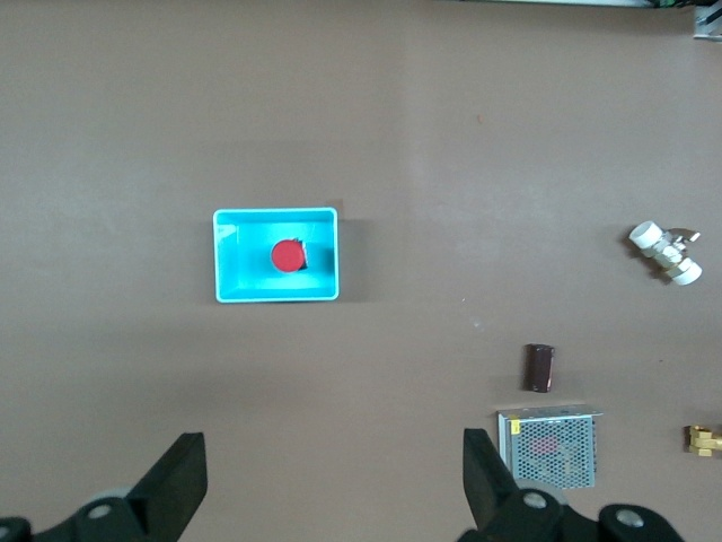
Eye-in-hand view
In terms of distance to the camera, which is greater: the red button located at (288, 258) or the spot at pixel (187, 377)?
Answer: The spot at pixel (187, 377)
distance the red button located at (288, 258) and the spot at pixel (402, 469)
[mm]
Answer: About 333 mm
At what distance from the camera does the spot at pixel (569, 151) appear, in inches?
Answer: About 23.3 in
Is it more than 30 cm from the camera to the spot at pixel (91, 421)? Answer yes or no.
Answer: Yes
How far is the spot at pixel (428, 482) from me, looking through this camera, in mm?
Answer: About 602 mm
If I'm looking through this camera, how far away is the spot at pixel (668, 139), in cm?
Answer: About 59.7 cm
